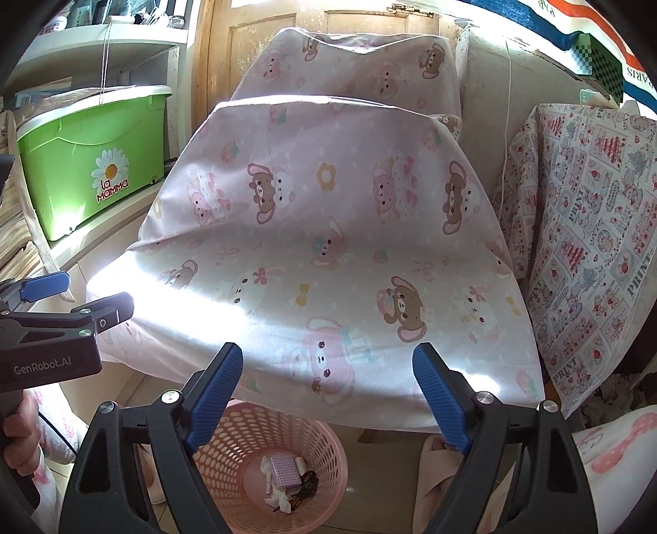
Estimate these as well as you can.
Range to the surface at [275, 212]? Roughly is fine. Write numbers in words.
Thirty-four centimetres
Give the pixel coordinates of the pink bin. Not visible? Then just say "none".
[267, 464]
